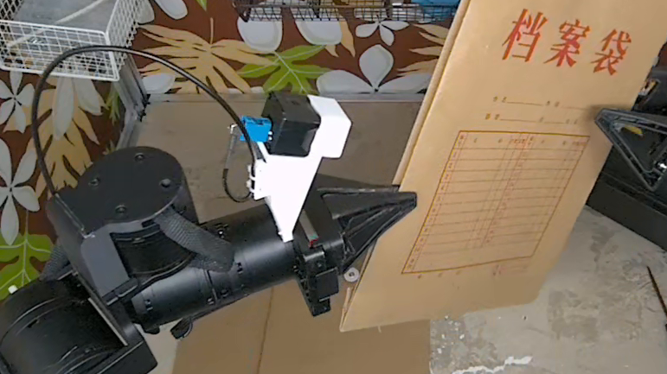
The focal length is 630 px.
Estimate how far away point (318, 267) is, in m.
0.402
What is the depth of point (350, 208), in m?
0.430
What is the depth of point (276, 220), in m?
0.418
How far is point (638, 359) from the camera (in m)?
0.922
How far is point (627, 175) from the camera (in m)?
0.537
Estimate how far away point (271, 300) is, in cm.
95.1
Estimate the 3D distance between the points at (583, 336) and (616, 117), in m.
0.506
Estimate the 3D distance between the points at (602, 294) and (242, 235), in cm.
70.9
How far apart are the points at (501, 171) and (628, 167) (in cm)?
11.0
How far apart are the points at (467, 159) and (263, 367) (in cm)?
56.1
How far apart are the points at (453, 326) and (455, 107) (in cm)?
57.4
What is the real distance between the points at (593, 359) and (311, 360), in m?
0.406
